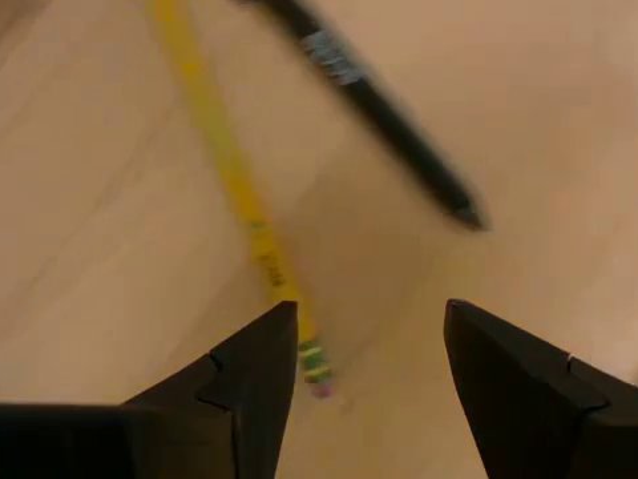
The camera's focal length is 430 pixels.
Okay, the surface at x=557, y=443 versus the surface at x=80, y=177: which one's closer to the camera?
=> The surface at x=557, y=443.
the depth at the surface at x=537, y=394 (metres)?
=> 0.065 meters.
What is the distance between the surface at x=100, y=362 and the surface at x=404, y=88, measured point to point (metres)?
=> 0.130 meters.
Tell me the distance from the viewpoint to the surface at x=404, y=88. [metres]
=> 0.139 meters.
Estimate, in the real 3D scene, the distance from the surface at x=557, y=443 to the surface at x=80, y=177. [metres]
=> 0.136 meters.
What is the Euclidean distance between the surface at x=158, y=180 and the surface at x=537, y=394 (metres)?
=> 0.115 meters.
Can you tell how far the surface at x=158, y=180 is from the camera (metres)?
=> 0.132 meters.
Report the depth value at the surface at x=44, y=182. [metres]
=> 0.129 meters.
